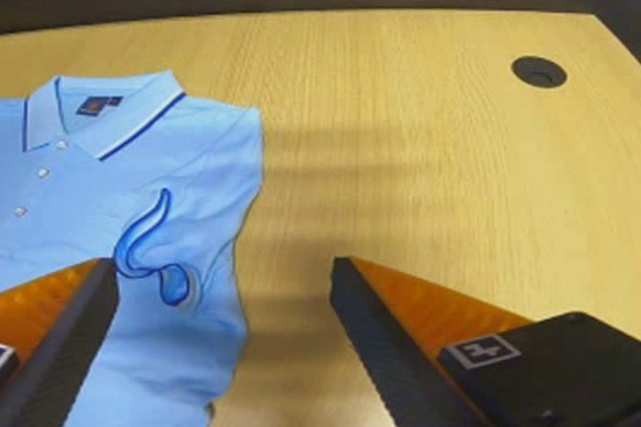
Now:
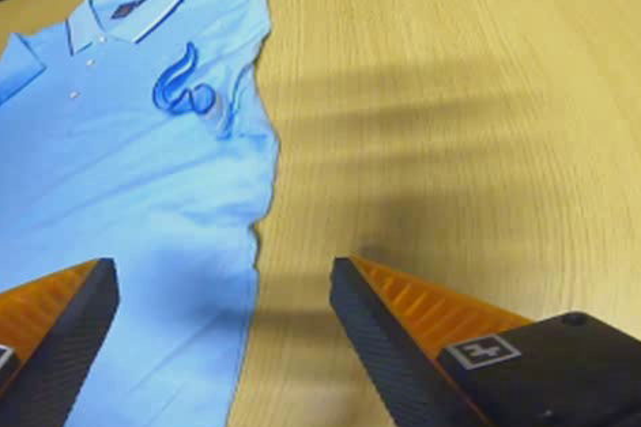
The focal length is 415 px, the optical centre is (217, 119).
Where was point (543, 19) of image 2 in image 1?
[562, 207]
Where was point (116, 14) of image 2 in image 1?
[83, 108]
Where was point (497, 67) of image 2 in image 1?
[503, 272]
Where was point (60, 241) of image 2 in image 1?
out of view
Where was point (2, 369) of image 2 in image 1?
on the gripper
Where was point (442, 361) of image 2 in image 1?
on the gripper
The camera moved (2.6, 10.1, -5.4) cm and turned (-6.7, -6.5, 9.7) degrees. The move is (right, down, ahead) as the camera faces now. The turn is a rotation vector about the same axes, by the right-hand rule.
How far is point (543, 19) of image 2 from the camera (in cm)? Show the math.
In image 1: (562, 207)
Lens distortion: too large to triangulate
Depth by eye ≈ 24.7 cm
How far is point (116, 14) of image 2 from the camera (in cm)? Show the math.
In image 1: (83, 108)
Lens distortion: too large to triangulate
Depth by eye ≈ 46.2 cm
